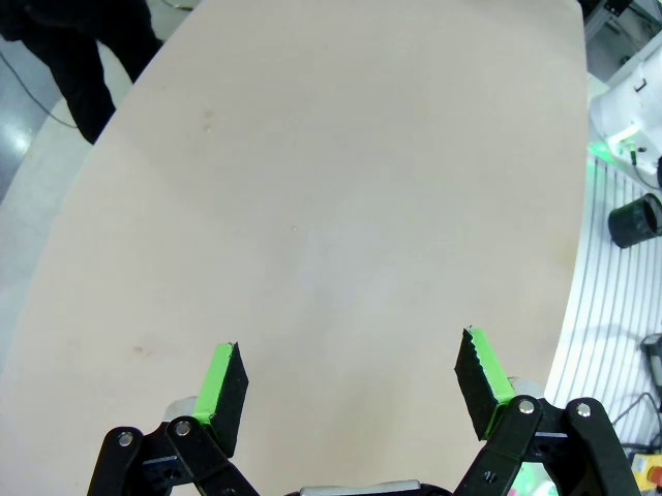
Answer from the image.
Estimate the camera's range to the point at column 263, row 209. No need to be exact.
about 0.39 m
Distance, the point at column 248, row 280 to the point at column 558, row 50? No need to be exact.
about 0.62 m
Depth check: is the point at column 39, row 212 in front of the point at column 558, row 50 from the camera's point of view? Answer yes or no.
no
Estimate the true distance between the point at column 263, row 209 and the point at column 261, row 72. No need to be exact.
about 0.18 m
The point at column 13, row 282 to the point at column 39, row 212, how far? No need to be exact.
about 0.31 m
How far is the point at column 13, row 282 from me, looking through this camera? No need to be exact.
about 1.13 m
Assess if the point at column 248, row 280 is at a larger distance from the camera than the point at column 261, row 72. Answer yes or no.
no
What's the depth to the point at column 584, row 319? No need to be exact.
about 0.54 m
